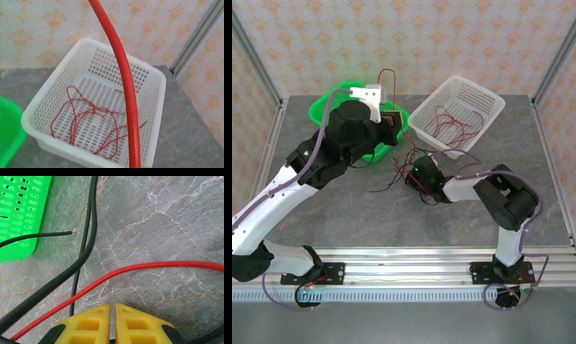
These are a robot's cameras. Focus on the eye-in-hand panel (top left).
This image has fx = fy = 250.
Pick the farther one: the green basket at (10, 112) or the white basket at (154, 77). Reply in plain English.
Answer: Probably the white basket.
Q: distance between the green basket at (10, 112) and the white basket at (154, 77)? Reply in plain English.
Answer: Approximately 38.6 cm.
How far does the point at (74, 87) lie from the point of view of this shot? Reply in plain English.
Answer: That's 66.8 cm.
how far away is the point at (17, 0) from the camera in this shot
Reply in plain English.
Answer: Somewhere near 54.8 cm.
